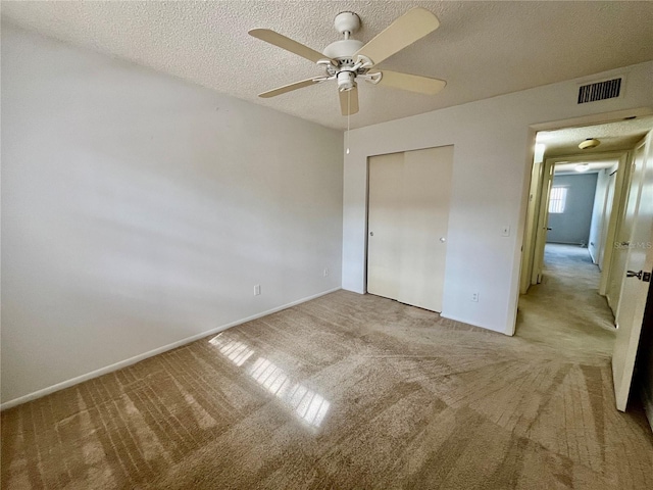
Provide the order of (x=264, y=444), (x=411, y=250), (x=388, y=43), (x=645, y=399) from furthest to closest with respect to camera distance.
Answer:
(x=411, y=250) → (x=645, y=399) → (x=264, y=444) → (x=388, y=43)

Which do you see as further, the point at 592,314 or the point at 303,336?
the point at 592,314

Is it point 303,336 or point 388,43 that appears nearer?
point 388,43

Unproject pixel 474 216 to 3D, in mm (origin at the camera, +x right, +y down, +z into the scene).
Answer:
(1656, -313, 2938)

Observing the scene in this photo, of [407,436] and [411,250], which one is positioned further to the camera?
[411,250]

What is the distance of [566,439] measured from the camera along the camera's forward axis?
156 centimetres

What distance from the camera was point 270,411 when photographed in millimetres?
1776

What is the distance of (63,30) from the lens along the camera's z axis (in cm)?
170

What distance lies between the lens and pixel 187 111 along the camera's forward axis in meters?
2.42

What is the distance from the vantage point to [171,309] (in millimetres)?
2496

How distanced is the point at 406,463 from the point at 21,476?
1992 mm

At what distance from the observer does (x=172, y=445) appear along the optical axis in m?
1.53

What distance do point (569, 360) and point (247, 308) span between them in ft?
10.5

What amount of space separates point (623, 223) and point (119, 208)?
19.0 feet

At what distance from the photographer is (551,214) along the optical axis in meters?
9.31

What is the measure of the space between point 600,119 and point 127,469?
13.5ft

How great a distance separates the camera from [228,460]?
1435 mm

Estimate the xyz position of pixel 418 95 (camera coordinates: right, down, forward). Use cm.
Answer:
(92, -149, 262)

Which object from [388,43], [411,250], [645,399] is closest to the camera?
[388,43]

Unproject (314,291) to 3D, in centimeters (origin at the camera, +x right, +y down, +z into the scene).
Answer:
(-17, 69, 391)

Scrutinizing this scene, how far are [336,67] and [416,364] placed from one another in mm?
2329

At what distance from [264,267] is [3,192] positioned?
6.92 ft

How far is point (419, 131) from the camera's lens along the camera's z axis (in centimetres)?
325
